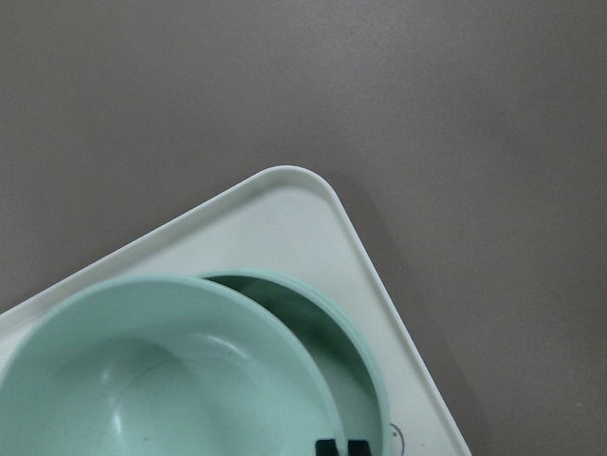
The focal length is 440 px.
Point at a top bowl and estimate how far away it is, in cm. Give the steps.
Location: (150, 366)
Opposite edges: (8, 366), (316, 366)
Size in pixels = 316 - 8 = 308 px
Real size ≈ 13.6 cm
Depth = focal length · real size / size in pixels = 440 · 13.6 / 308 = 19.4 cm
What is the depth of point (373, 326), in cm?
25.2
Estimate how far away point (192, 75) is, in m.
0.283
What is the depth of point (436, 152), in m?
0.255
